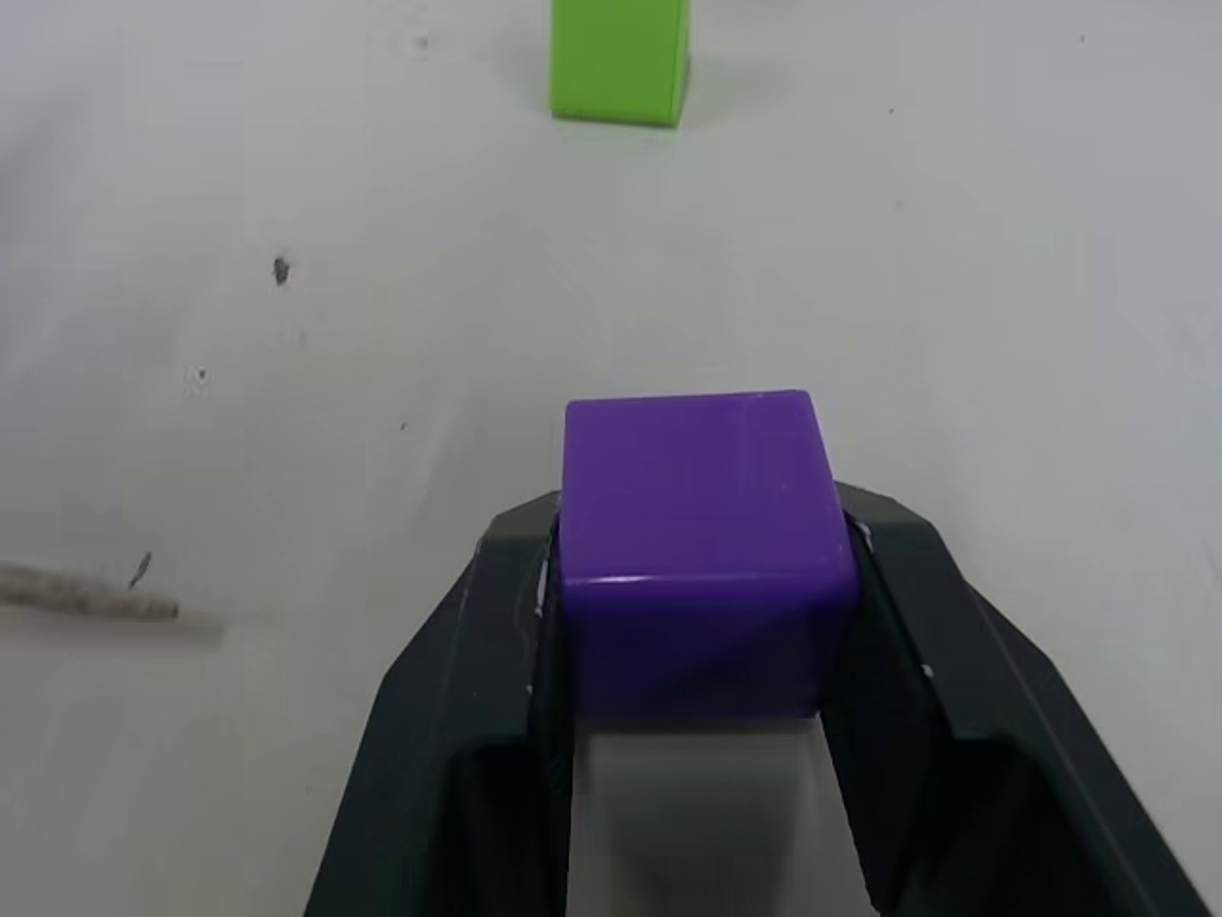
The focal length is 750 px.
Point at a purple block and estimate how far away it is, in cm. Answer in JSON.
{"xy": [711, 572], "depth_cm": 7.1}
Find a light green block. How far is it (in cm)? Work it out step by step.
Location: (617, 48)
Edge pixels: (552, 63), (686, 63)
Span in the image = 686 - 552 = 134 px
Actual span ~ 3.0 cm
Distance = focal length * actual span / span in the image = 750 * 3.0 / 134 = 16.8 cm
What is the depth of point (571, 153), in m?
0.167
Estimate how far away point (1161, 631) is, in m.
0.100
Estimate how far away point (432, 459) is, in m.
0.119
